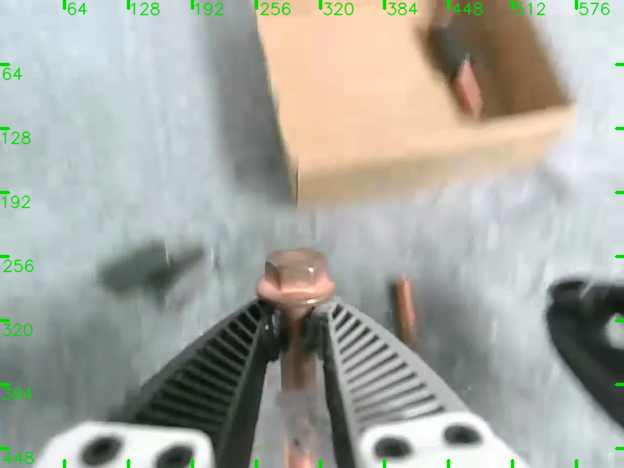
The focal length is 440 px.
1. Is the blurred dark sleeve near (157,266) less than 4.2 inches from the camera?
nope
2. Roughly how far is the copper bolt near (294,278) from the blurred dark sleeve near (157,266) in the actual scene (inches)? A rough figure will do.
5 inches
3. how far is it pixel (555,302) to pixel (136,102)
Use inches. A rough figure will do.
10 inches
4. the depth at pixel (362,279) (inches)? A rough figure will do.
10 inches
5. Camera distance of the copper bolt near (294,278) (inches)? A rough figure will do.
5 inches
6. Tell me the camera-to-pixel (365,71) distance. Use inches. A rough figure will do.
12 inches
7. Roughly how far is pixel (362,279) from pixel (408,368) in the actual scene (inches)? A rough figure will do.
6 inches
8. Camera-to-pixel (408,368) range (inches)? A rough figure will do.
4 inches
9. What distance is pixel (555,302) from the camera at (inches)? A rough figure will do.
7 inches
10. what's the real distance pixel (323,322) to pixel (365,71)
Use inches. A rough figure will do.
9 inches
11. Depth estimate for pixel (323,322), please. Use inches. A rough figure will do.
5 inches
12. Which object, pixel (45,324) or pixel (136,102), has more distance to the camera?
pixel (136,102)
